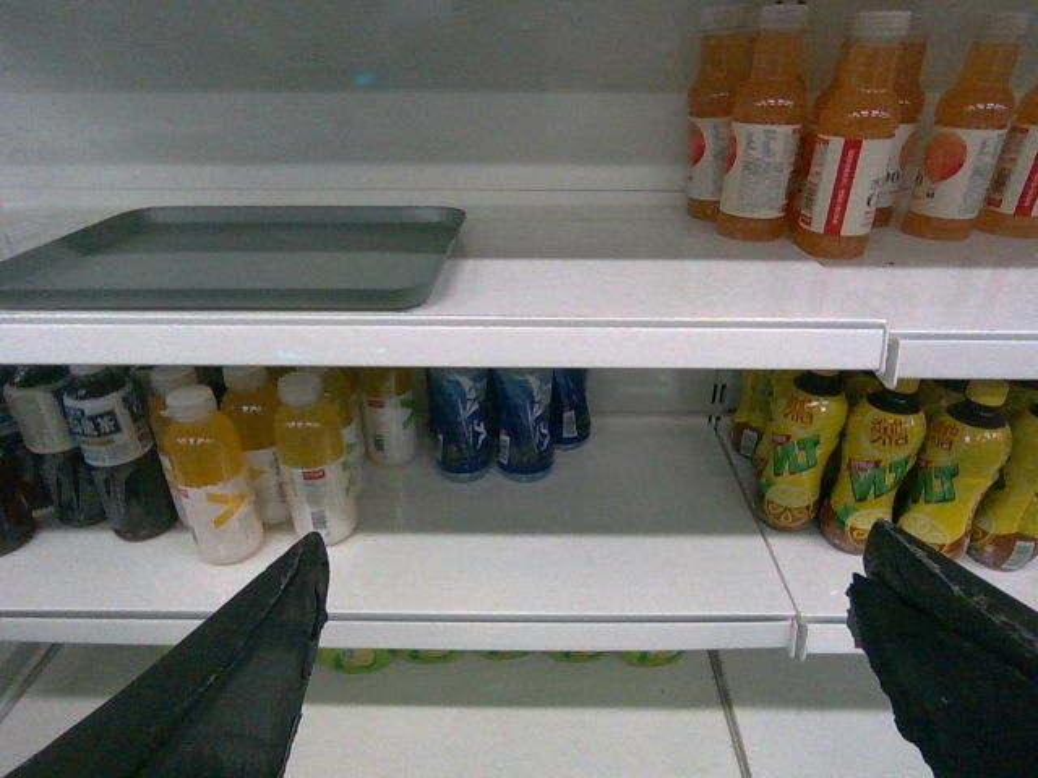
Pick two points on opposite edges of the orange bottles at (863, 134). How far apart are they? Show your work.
True size ≈ 6.7 cm
Endpoints: (814, 124), (893, 140)
Size in the image = √((893 − 814)² + (140 − 124)²) = 81 px
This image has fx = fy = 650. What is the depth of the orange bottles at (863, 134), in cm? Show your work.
Depth = focal length × true size ÷ size in the image = 650 × 6.7 ÷ 81 = 53.8 cm
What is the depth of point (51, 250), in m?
0.55
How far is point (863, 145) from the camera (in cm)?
55.0
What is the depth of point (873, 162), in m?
0.56
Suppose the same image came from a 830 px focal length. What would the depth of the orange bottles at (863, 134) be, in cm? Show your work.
Depth = focal length × true size ÷ size in the image = 830 × 6.7 ÷ 81 = 68.7 cm
